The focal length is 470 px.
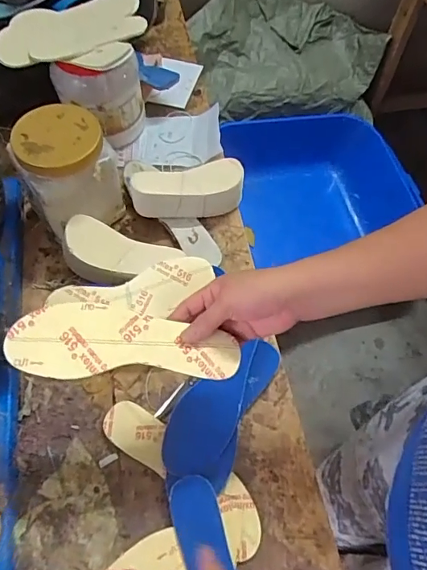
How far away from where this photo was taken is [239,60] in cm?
134.6

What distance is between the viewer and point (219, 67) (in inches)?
52.51

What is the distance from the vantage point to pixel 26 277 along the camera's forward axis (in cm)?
70.6

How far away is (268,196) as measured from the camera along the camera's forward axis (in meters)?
1.497

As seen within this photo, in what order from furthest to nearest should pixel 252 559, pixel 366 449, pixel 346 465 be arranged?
1. pixel 346 465
2. pixel 366 449
3. pixel 252 559

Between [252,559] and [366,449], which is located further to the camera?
[366,449]

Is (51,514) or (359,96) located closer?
(51,514)

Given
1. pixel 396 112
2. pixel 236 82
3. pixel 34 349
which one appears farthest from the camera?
pixel 396 112

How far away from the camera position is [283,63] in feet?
4.551

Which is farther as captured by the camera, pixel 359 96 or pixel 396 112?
pixel 396 112

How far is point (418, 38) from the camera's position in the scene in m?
1.382

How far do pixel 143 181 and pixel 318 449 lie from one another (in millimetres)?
949

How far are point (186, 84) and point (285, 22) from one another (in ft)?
2.365

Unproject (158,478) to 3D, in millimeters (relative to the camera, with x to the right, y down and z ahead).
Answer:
(-66, 231, 590)

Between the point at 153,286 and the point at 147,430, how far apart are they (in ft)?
0.586

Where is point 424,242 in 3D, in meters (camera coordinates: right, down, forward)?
(0.185, -0.038, 0.416)

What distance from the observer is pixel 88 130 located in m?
0.626

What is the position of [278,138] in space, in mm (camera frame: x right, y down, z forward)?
(205, -461, 1452)

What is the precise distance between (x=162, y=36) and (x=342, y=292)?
0.814 metres

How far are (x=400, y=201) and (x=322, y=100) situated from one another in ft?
1.339

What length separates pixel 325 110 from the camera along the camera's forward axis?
1461 mm

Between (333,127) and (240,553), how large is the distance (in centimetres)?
129.1

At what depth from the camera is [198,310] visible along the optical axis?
499 millimetres
